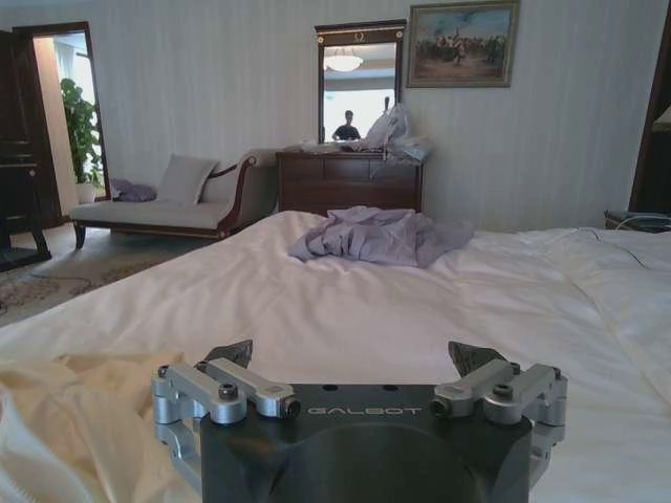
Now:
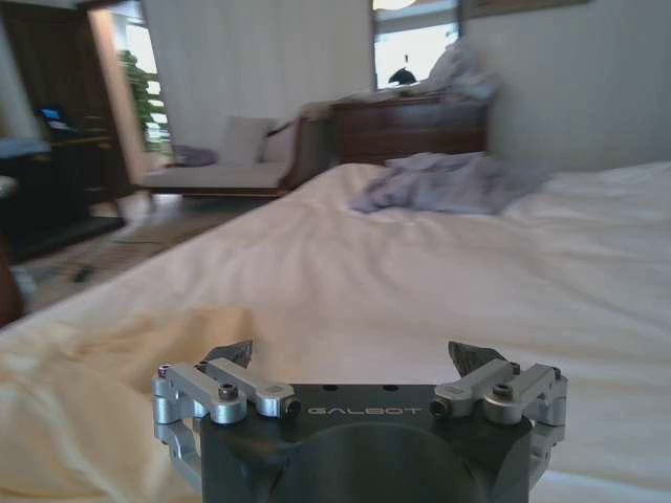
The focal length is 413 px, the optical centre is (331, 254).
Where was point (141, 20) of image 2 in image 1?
[86, 51]
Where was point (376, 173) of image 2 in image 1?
[316, 222]
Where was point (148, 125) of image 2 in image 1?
[87, 156]
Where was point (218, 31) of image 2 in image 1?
[168, 72]
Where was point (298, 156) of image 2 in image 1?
[240, 199]
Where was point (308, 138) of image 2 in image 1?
[252, 183]
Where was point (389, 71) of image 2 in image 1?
[333, 126]
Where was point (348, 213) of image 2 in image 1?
[286, 259]
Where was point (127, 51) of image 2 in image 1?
[70, 81]
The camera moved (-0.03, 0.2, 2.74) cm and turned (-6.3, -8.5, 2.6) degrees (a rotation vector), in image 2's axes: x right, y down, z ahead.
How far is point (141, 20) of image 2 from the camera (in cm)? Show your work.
Same point in image 1: (86, 51)
Lens distortion: small
Corrected for the turn = (86, 51) rotated by (6.3, 8.5, -2.6) degrees = (142, 20)
Shift in x = 142 − 141 = 1 px, too small to triangulate
Estimated depth ≈ 406.4 cm
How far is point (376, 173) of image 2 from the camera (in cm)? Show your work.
Same point in image 1: (316, 222)
Lens distortion: small
Corrected for the turn = (316, 222) rotated by (6.3, 8.5, -2.6) degrees = (375, 175)
Shift in y = 175 − 173 = 2 px, too small to triangulate
Estimated depth ≈ 162.6 cm
